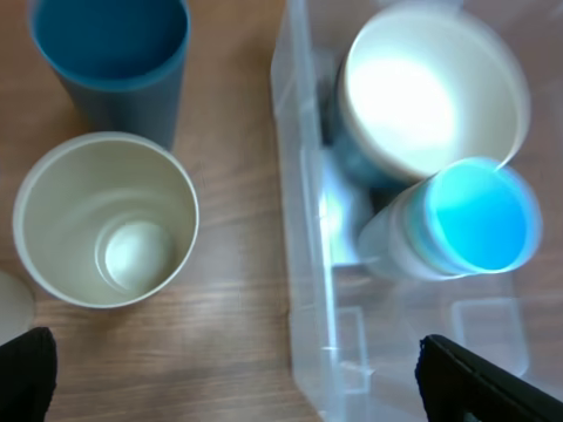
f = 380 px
Which direction, left or right, do you sweep the dark blue cup seen at column 112, row 42 to get it closer to the gripper, as the camera sees it?
[a] left
[b] right

b

Which side of the dark blue cup seen at column 112, row 42 do I nudge, left or right, so it ends up farther from the middle of the image?
[a] left
[b] right

b

